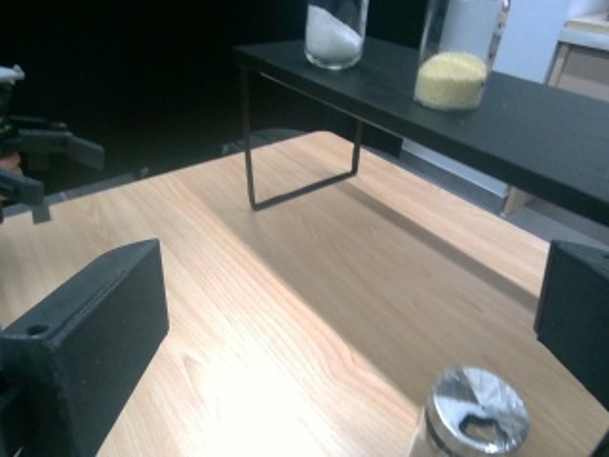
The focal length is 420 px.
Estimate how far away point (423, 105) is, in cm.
35.6
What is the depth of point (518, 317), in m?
0.492
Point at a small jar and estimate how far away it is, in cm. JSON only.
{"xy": [339, 48], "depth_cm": 42.5}
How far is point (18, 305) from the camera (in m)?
0.469
